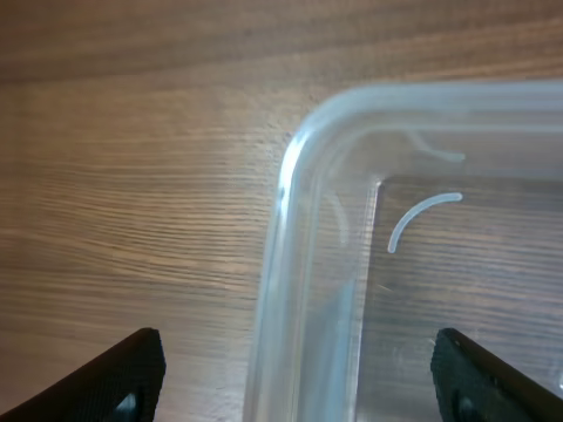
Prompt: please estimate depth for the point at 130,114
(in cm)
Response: 21.1 cm

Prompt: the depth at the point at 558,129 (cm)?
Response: 14.6 cm

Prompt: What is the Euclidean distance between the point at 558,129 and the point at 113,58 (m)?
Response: 0.221 m

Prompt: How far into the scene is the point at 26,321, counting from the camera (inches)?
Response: 9.6 in

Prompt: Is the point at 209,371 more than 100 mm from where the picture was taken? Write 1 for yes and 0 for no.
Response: 1

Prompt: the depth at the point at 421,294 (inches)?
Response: 6.5 in

